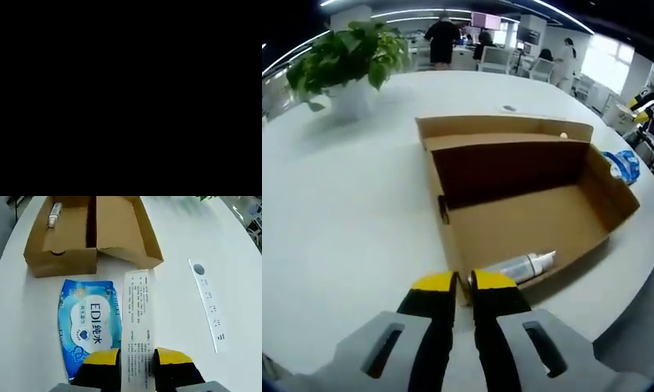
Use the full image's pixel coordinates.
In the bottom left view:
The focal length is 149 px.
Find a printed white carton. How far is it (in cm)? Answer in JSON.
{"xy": [138, 330], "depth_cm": 11.9}
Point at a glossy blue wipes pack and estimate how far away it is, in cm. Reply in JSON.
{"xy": [83, 326], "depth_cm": 24.1}
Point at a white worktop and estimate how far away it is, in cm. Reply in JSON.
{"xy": [207, 245], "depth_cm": 50.5}
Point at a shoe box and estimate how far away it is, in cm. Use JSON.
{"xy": [88, 227], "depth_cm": 40.1}
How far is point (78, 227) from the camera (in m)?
0.39
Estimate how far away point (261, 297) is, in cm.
46.0
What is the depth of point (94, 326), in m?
0.25
